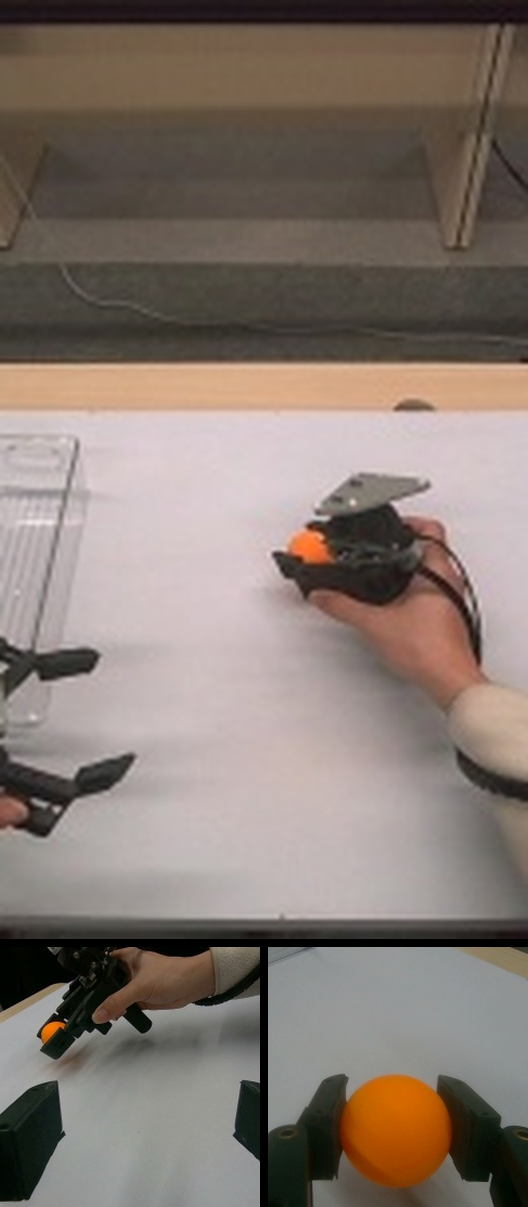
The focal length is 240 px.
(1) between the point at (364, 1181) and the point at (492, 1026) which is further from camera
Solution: The point at (492, 1026)
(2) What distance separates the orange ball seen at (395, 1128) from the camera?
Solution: 63 millimetres
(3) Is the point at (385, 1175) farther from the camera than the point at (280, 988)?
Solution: No
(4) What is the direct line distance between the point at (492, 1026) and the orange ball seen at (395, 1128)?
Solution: 162 millimetres
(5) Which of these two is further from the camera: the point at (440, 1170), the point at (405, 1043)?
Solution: The point at (405, 1043)
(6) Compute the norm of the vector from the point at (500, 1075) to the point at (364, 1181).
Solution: 112 millimetres
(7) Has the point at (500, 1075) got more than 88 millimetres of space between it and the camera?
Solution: Yes
